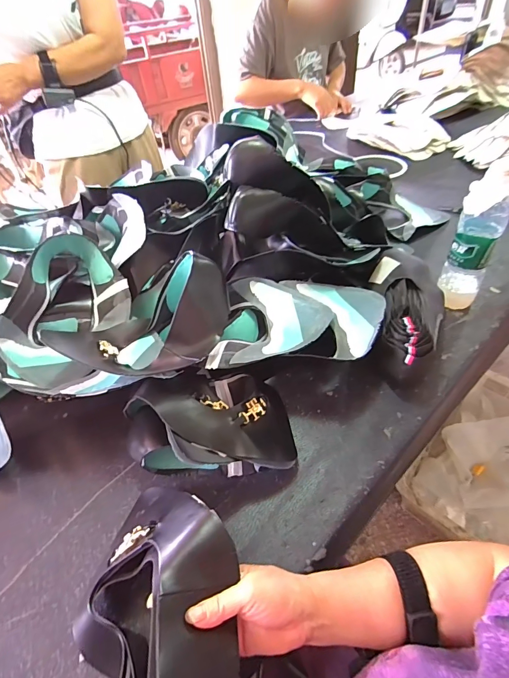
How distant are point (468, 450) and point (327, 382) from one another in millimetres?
799

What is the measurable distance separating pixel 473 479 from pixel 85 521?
104.9 centimetres

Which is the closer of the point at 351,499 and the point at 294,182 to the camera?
the point at 351,499

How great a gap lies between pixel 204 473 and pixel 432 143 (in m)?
1.179

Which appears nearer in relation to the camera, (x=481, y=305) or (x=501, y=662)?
(x=501, y=662)

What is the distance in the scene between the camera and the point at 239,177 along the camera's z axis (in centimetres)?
55.1

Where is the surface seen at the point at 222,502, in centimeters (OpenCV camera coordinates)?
(-3.7, 19.0, 42.1)

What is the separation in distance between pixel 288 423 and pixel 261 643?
0.753ft

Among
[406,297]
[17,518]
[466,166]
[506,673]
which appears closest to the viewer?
[506,673]

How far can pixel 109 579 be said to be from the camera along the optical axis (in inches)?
13.20

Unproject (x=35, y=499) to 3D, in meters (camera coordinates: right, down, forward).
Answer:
(-0.268, 0.196, 0.443)

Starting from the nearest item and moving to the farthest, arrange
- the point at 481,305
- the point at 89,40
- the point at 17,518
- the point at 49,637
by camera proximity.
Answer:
the point at 49,637 → the point at 17,518 → the point at 481,305 → the point at 89,40

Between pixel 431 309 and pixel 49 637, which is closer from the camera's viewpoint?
pixel 49 637

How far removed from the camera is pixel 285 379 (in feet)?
1.750

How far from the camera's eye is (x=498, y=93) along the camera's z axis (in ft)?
4.483

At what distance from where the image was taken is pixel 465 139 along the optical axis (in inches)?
42.83

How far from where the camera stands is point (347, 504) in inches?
16.17

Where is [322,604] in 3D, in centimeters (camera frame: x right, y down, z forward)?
(5.5, 21.5, 29.3)

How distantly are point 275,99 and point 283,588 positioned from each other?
5.020 feet

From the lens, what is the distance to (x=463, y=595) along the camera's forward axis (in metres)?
0.286

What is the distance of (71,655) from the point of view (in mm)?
337

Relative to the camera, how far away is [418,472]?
1056 mm

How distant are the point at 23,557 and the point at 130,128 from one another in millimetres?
1047
